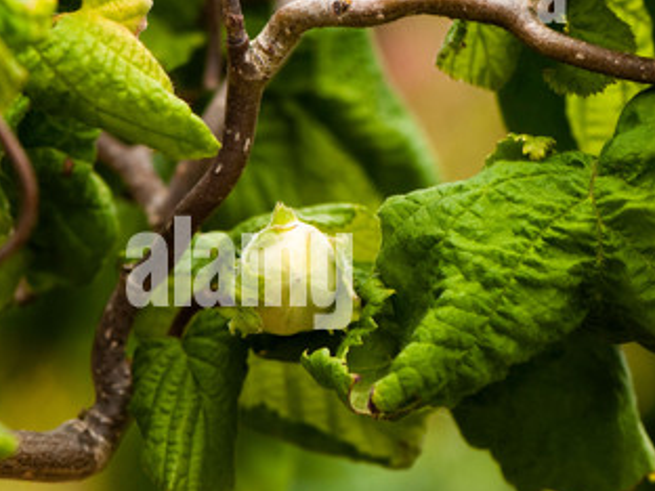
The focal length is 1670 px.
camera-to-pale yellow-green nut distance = 10 inches
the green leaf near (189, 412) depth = 11 inches
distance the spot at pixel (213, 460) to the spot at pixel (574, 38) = 4 inches
